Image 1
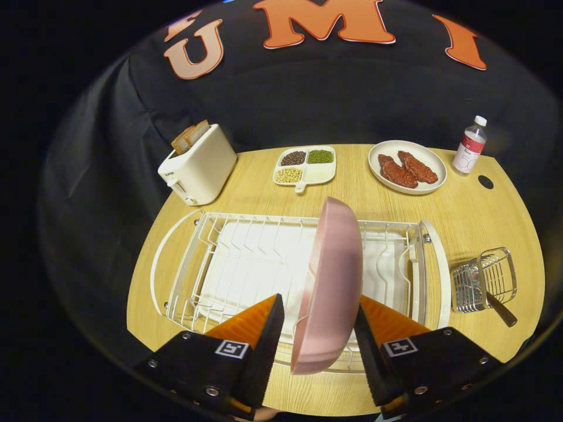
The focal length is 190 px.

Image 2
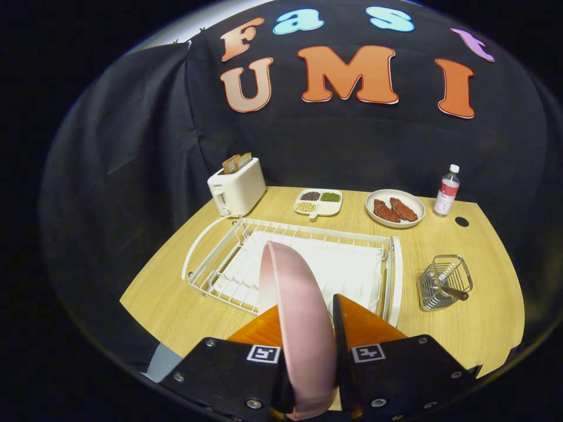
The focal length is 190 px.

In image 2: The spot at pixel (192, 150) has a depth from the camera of eighty-eight centimetres.
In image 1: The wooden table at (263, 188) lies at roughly forty-six centimetres from the camera.
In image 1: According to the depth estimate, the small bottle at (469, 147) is twenty-four centimetres from the camera.
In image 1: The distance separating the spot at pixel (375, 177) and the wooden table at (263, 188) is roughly twenty-six centimetres.
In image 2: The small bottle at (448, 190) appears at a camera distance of thirty-nine centimetres.
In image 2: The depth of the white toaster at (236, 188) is fifty-six centimetres.
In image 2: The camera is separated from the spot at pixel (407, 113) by forty-six centimetres.
